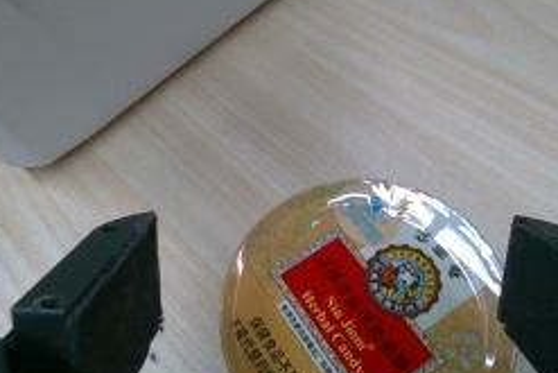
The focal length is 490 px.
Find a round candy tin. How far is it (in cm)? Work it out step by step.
Pixel: (371, 349)
Opposite edges: (224, 352), (495, 304)
Apparent span = sqrt((495 - 224)**2 + (352 - 304)**2) = 275 px
Real span ~ 6.4 cm
Distance from the camera = focal length * real span / apparent span = 490 * 6.4 / 275 = 11.4 cm
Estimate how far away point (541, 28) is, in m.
0.181
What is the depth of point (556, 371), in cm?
7.8
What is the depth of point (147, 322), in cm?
9.0
